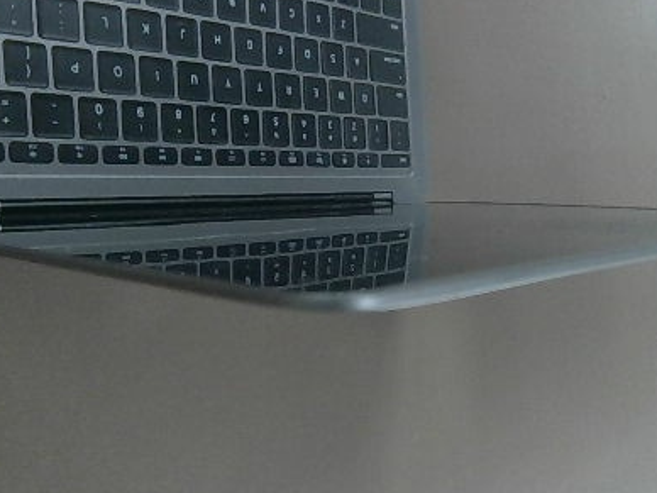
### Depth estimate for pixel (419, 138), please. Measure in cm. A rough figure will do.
Roughly 46 cm from the viewpoint.

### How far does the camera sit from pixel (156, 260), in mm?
The camera is 145 mm from pixel (156, 260).

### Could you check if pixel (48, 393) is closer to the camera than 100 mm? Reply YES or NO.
NO

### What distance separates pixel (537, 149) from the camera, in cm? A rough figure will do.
Close to 57 cm.

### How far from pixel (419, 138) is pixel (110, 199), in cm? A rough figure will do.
About 21 cm.

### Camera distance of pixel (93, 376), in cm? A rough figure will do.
It's 31 cm away.

